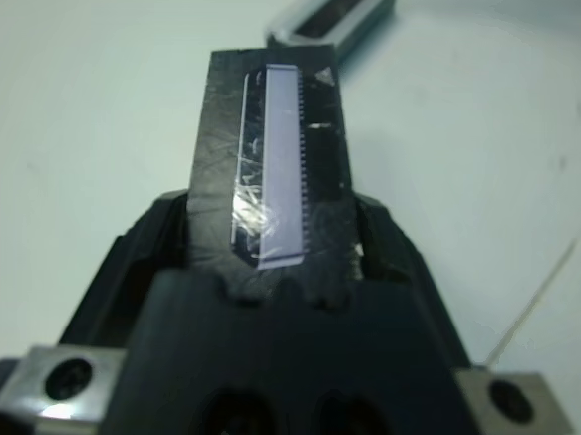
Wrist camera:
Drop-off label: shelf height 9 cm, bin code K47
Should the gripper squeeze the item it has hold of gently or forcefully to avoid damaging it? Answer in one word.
Gently
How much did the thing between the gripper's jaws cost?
Can't tell from the photo.
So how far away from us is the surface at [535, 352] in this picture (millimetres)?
~115 mm
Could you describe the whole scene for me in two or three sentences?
A dark gripper is holding a black, box-shaped object with a pale, elongated picture on its front. Behind it, a blurry grey object with a dark panel rests on a whitish surface. A thin line runs across the surface on the right.
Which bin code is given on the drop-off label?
K47
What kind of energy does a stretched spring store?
Elastic potential energy
